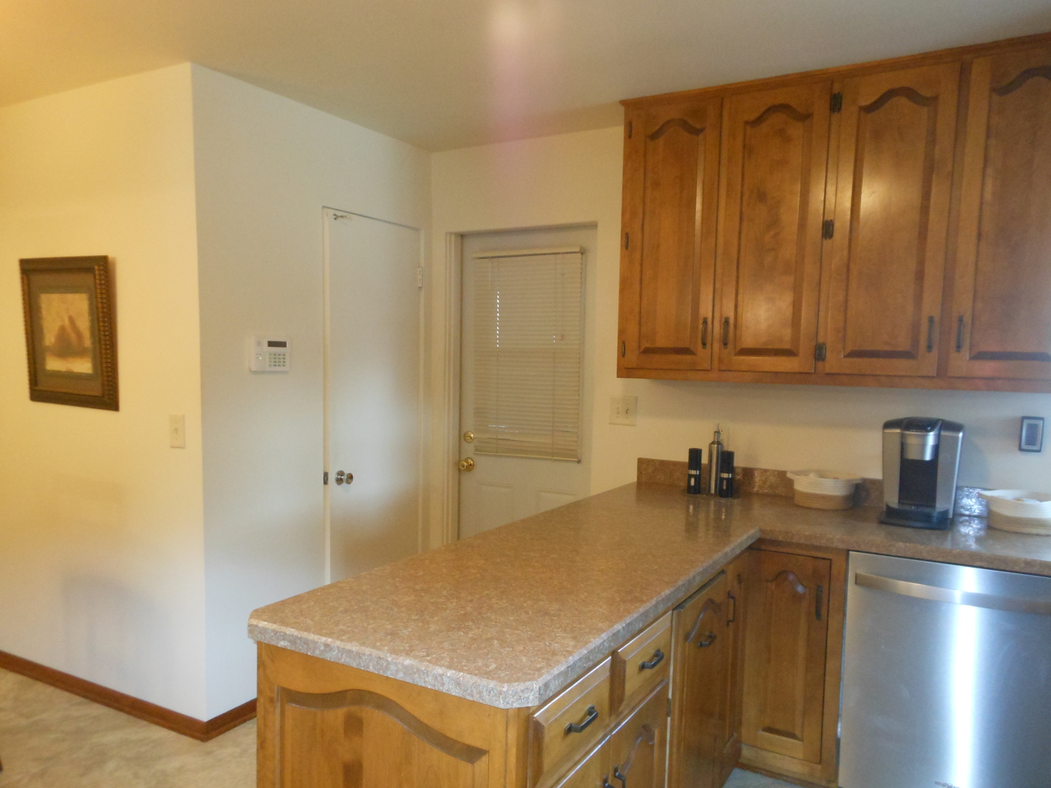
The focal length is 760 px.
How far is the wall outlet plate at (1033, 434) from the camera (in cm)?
257.8
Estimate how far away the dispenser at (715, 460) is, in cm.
297.1
